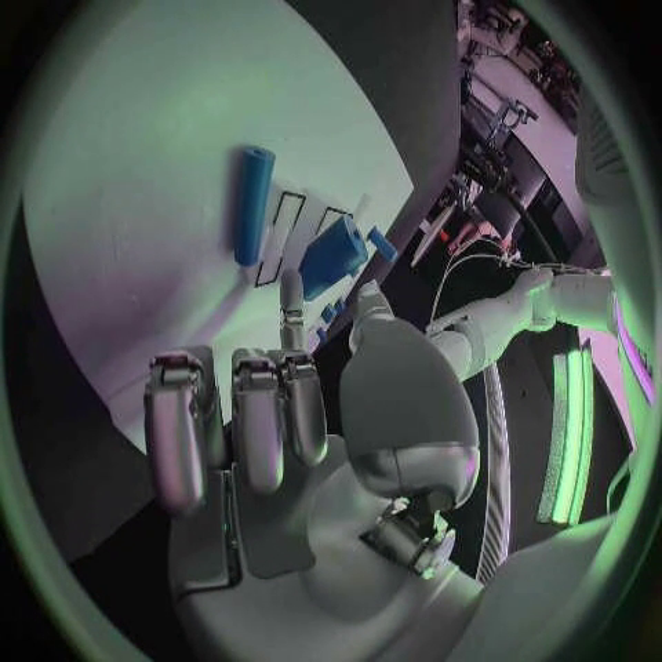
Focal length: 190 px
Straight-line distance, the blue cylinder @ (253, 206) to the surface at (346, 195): 10.2 cm.
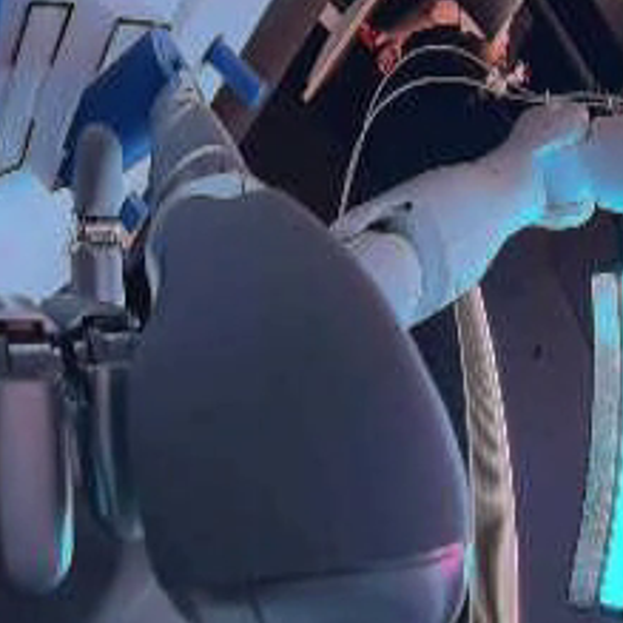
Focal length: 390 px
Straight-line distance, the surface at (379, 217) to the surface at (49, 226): 31.4 cm.
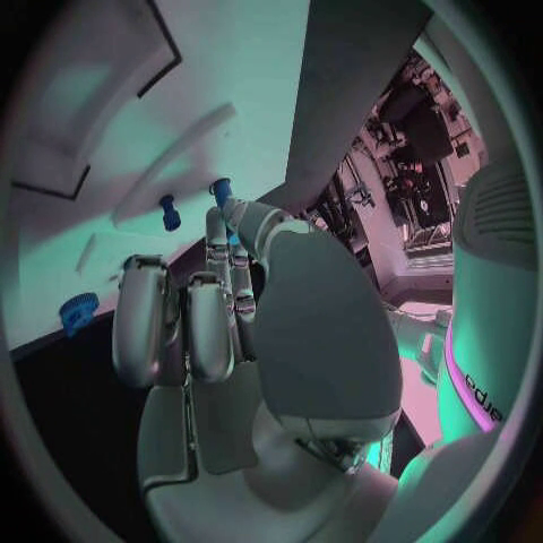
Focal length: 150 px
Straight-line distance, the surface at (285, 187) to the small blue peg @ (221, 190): 16.6 cm.
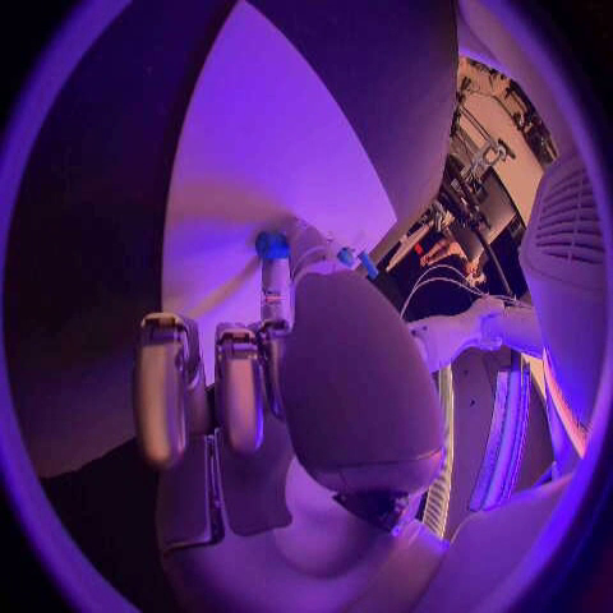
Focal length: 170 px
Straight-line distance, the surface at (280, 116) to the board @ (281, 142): 1.1 cm.
